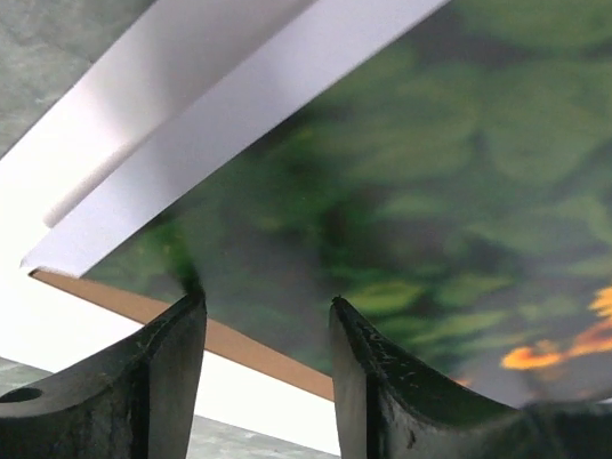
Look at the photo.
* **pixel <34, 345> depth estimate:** 16 centimetres.
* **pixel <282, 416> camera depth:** 24 centimetres.
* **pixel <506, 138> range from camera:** 11 centimetres.
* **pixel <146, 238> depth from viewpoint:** 12 centimetres.
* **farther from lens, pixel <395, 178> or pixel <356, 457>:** Pixel <395, 178>.
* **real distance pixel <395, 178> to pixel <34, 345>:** 13 centimetres.
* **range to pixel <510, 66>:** 10 centimetres.
